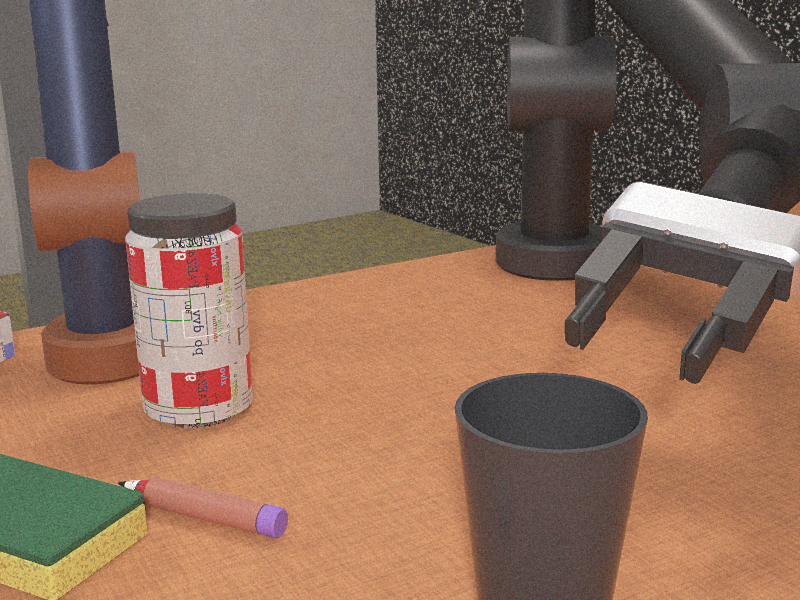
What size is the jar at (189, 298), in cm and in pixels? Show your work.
Actual size ≈ 15.9 cm
Edges: (179, 194), (202, 427)
Size in the image = √((202 - 179)² + (427 - 194)²) = 234 px
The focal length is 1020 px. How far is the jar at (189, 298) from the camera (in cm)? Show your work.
Depth = focal length × actual size / size in the image = 1020 × 15.9 / 234 = 69.3 cm
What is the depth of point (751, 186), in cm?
63.3
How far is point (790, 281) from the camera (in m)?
0.577
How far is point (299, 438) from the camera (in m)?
0.677
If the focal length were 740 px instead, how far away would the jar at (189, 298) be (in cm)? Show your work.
Depth = focal length × actual size / size in the image = 740 × 15.9 / 234 = 50.3 cm
